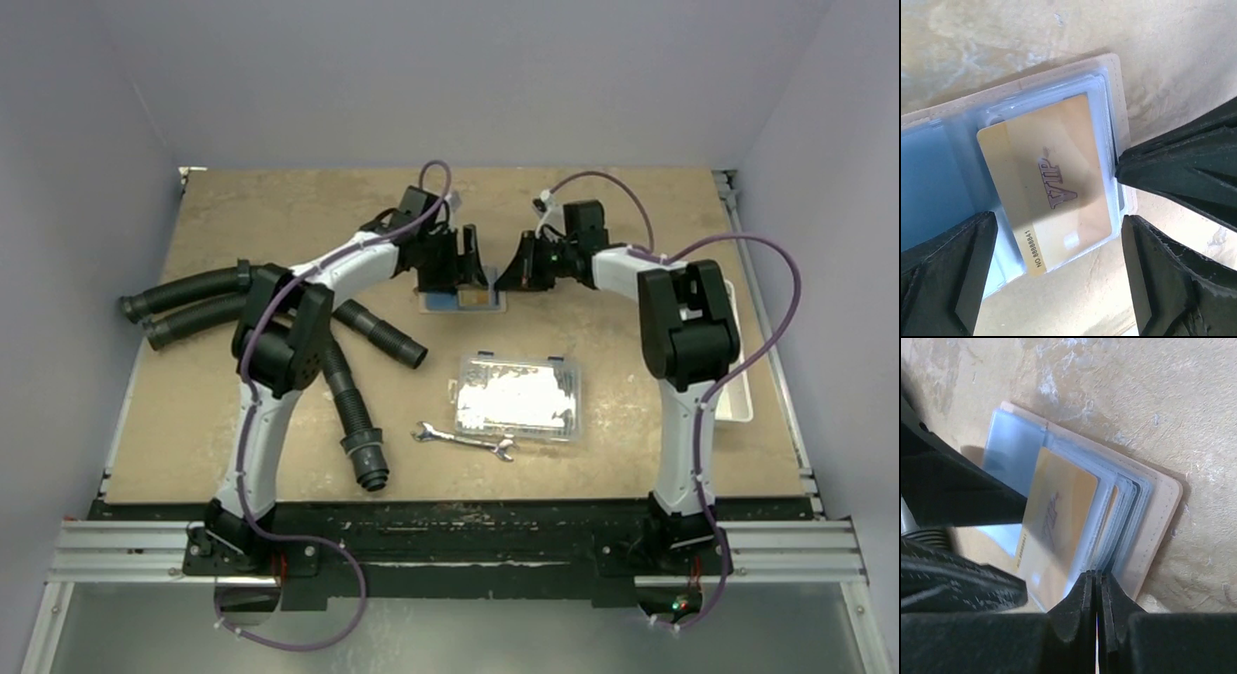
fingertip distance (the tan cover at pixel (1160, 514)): 5 centimeters
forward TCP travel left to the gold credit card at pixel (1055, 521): 4 centimeters
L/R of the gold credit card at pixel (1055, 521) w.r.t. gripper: left
